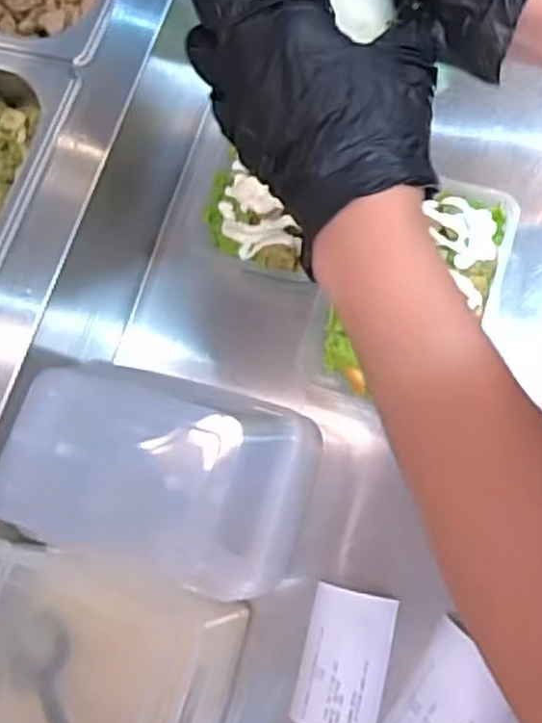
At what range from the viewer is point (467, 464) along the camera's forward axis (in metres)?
0.247

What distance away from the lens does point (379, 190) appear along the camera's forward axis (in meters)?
0.259

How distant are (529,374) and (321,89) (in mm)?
302

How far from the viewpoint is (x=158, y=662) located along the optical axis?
44.5 cm

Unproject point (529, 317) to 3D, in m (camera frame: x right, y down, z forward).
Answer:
(0.184, -0.032, 0.501)

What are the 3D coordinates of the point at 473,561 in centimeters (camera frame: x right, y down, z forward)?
(7.1, 6.6, 25.9)

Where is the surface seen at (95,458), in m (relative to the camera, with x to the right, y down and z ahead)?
(-0.095, 0.050, 0.472)

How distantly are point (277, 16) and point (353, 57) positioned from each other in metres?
0.033

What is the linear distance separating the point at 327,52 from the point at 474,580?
0.196 m

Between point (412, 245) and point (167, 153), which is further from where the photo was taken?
point (167, 153)

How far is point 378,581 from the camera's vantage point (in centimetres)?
49.8

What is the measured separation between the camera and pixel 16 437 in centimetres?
48.0

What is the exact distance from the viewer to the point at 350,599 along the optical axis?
19.69 inches

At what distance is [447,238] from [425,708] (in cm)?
28.3

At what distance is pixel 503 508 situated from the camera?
248mm

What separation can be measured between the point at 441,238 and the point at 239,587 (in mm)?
249

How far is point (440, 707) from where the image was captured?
1.519 feet

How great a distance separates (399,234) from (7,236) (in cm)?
34.6

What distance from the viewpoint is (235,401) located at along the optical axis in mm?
488
